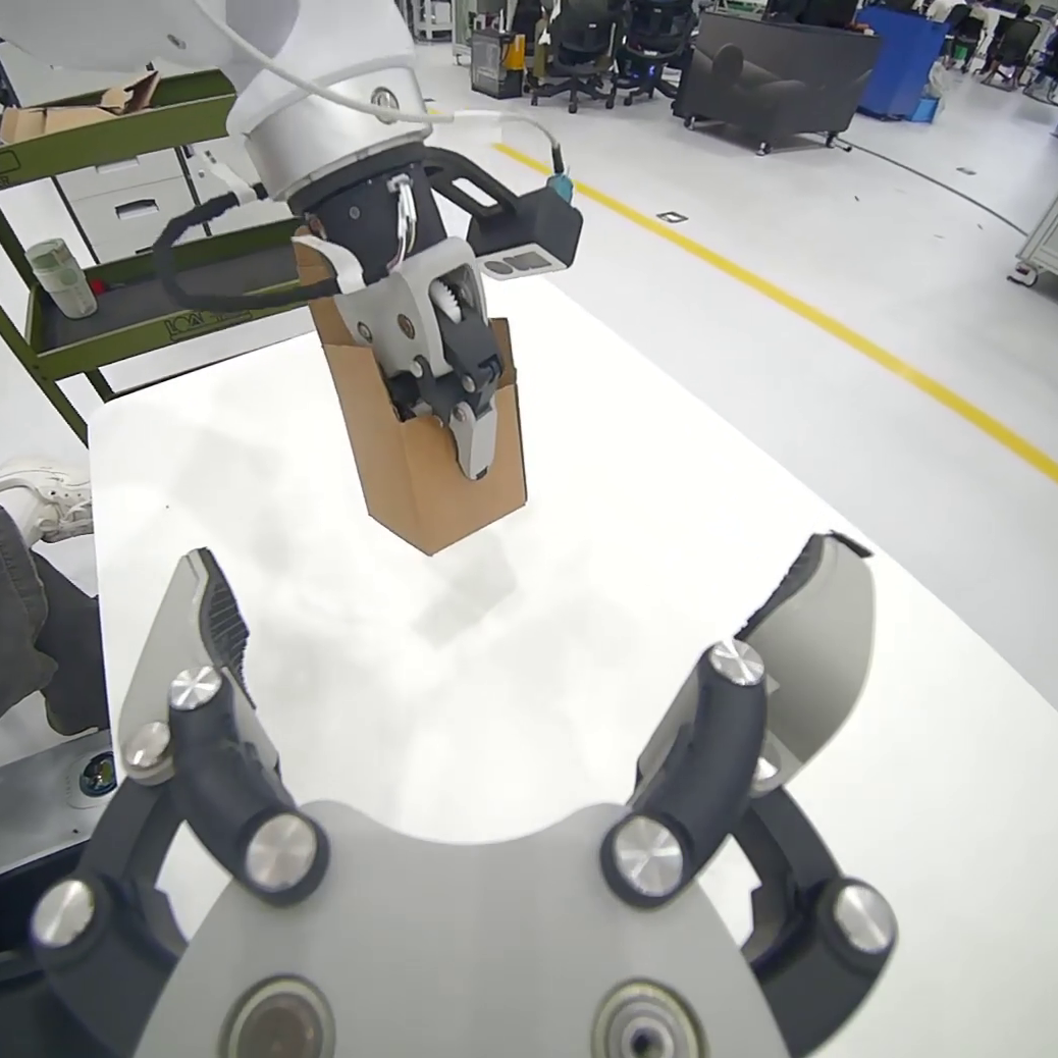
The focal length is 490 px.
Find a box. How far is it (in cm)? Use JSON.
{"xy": [20, 124], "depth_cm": 68.7}
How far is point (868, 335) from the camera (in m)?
1.674
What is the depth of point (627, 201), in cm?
241.9
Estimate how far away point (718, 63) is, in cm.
267.2
